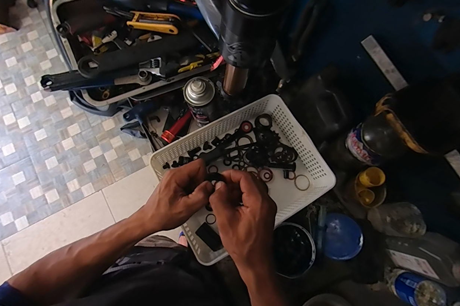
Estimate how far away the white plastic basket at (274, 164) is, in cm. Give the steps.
Opposite edges: (180, 228), (319, 154)
True size ≈ 35.4 cm
Apparent size = √((319 − 180)² + (228 − 154)²) = 157 px
Focal length ≈ 230 px
Depth = focal length × true size / apparent size = 230 × 35.4 / 157 = 51.9 cm
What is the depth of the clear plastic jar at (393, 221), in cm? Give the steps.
Opposite edges: (367, 219), (423, 219)
True size ≈ 12.4 cm
Apparent size = 423 − 367 = 56 px
Depth = focal length × true size / apparent size = 230 × 12.4 / 56 = 50.9 cm
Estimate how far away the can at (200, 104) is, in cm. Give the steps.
Opposite edges: (200, 76), (200, 126)
True size ≈ 10.8 cm
Apparent size = 126 − 76 = 50 px
Depth = focal length × true size / apparent size = 230 × 10.8 / 50 = 49.7 cm
